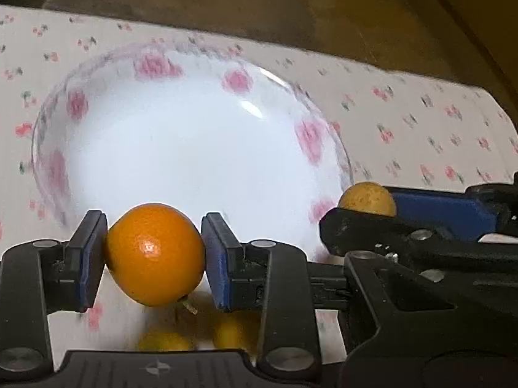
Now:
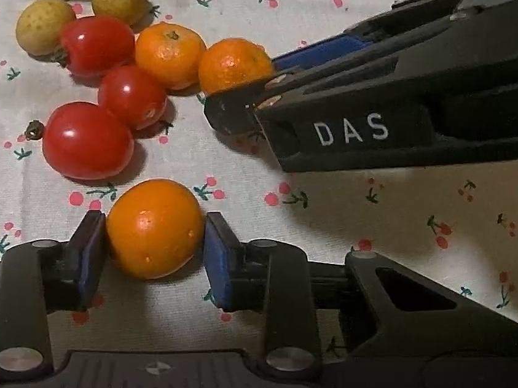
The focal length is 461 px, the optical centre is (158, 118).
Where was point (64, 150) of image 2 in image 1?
out of view
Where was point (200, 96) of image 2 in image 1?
out of view
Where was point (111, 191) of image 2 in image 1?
out of view
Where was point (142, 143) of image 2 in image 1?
out of view
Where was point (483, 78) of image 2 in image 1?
on the gripper
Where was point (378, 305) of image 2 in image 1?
on the gripper
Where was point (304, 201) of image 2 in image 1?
out of view
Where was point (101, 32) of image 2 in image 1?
out of view
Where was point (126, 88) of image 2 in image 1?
out of view
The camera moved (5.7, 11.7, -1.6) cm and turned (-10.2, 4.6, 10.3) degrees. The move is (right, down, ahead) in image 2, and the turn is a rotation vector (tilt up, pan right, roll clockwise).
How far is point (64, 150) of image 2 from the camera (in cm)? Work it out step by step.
Same point in image 1: out of view, so can't triangulate
Depth by eye ≈ 17.0 cm
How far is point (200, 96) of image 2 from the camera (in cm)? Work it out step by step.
Same point in image 1: out of view, so can't triangulate
Depth by eye ≈ 21.8 cm
